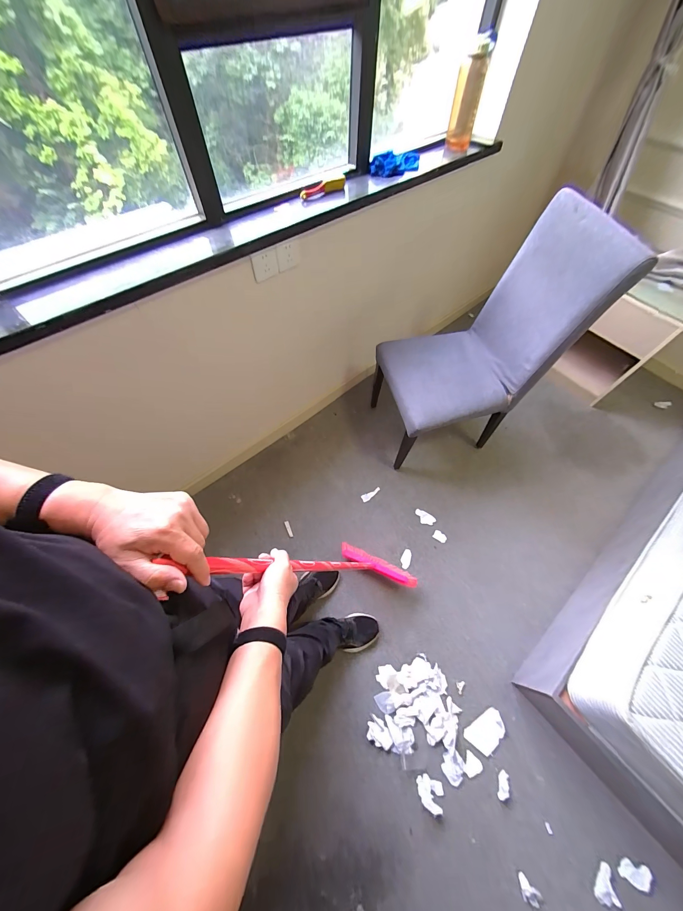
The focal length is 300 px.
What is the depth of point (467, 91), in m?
1.087
